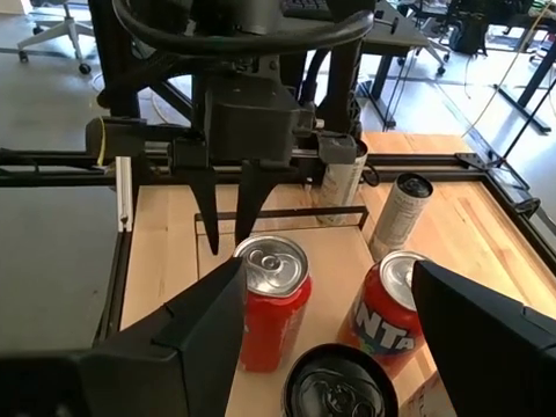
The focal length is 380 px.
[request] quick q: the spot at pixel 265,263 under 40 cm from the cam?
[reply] yes
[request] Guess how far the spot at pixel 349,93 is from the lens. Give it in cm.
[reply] ~55.0 cm
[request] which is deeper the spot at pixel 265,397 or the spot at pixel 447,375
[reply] the spot at pixel 265,397
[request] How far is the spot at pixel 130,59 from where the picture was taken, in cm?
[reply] ~52.8 cm
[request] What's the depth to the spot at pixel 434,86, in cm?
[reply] ~326.1 cm
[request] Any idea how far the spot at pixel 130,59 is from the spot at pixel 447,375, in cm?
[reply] ~56.0 cm
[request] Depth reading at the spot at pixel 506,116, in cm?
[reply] ~303.5 cm
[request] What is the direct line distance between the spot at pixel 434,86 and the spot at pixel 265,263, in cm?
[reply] ~350.5 cm
